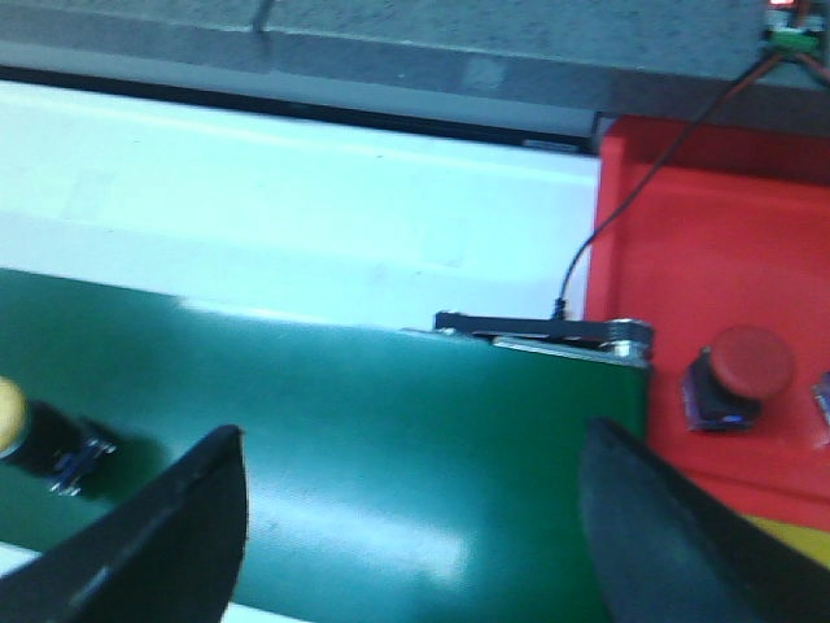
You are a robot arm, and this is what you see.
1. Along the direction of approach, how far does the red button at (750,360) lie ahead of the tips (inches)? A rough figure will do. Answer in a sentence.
The fingertips would draw level with the red button at (750,360) after a forward move of 7 inches.
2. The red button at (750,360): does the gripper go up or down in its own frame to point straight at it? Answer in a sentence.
In the gripper's own frame, pointing straight at the red button at (750,360) requires the gripper to move down.
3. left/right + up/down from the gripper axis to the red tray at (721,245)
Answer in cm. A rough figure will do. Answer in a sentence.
To line the gripper up with the red tray at (721,245) in its own frame, it should move 20 centimeters right and 4 centimeters down.
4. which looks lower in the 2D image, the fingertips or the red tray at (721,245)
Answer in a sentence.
In the 2D image, the fingertips appear lower than the red tray at (721,245).
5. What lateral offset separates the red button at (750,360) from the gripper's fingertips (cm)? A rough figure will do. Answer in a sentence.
The left/right gap between the gripper fingers and the red button at (750,360) measures 16 centimeters right.
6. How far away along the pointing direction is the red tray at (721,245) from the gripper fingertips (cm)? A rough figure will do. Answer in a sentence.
Depth-wise, along the approach, the red tray at (721,245) lies in front of the fingers by 31 centimeters.
